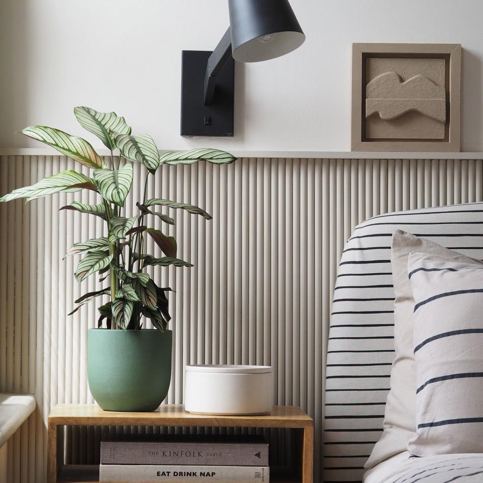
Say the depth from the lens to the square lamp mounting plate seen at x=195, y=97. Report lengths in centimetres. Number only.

167.9

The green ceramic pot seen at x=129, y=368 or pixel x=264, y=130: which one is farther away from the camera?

pixel x=264, y=130

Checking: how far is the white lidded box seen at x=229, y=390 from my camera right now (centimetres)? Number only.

141.4

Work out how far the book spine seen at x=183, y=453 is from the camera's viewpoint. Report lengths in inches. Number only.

55.9

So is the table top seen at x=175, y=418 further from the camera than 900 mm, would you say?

yes

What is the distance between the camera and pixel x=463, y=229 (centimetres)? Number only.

154.0

